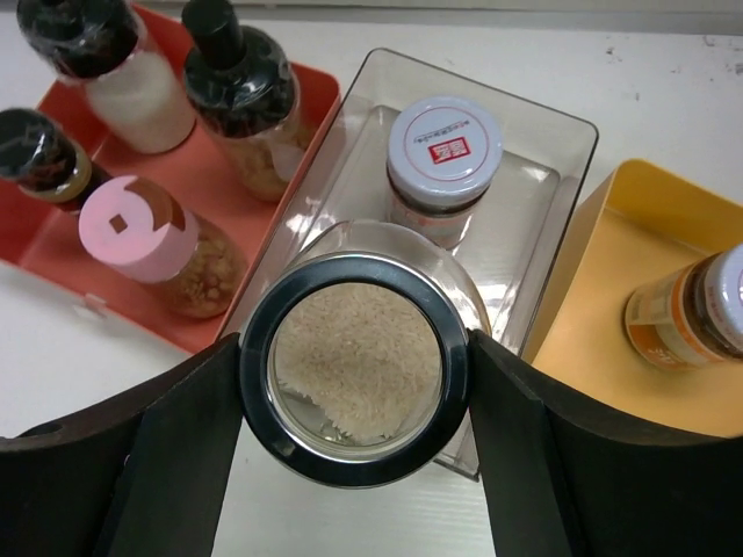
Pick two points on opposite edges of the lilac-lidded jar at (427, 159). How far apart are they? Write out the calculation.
True size ≈ 5.7 cm
Edges: (389, 140), (487, 189)
Size in pixels = sqrt((487 - 389)^2 + (189 - 140)^2) = 110 px
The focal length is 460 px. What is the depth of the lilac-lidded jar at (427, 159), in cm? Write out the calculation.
Distance from the camera = focal length * true size / size in pixels = 460 * 5.7 / 110 = 23.8 cm
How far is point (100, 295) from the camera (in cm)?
32.2
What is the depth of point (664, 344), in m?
0.270
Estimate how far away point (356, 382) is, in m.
0.134
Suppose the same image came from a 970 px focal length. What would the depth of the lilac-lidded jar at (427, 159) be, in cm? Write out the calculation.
Distance from the camera = focal length * true size / size in pixels = 970 * 5.7 / 110 = 50.3 cm
